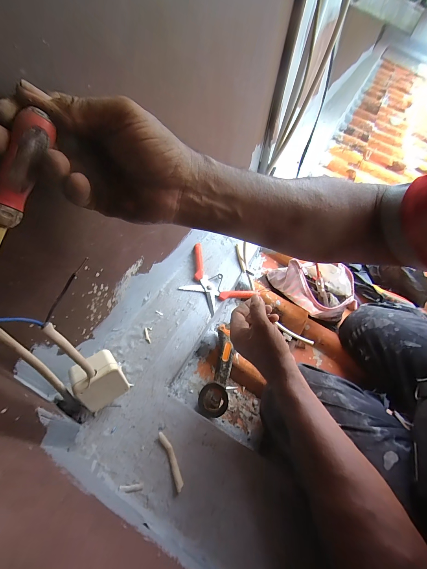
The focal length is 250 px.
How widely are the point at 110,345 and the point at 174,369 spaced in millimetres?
116

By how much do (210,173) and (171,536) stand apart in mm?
404

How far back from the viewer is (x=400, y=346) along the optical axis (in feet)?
1.558

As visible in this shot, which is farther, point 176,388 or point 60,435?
point 176,388

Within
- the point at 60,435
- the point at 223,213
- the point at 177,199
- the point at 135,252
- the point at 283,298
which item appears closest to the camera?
the point at 177,199

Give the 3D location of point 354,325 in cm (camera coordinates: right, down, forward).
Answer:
(32.1, 9.4, 56.0)

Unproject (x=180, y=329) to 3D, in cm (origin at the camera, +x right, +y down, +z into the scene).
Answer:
(-6.4, 8.6, 47.0)

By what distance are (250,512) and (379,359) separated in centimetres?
36.9

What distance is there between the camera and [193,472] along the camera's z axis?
349mm

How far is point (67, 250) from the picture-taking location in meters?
0.266

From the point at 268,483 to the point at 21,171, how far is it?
18.31 inches

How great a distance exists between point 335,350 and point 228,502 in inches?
15.91

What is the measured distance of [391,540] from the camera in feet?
0.739

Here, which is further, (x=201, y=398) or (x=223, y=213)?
(x=201, y=398)

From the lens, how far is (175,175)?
201 millimetres

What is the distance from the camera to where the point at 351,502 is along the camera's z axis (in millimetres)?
242

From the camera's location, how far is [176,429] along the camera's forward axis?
373 mm

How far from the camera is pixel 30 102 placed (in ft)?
0.521

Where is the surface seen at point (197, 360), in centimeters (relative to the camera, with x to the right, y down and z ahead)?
(-3.3, 16.1, 51.9)

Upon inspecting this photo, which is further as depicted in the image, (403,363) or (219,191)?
(403,363)

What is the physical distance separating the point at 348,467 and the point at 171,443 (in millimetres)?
229

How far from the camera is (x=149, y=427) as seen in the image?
1.194 ft

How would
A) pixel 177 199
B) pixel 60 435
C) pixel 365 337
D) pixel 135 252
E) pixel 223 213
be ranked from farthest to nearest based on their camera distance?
pixel 365 337, pixel 135 252, pixel 60 435, pixel 223 213, pixel 177 199
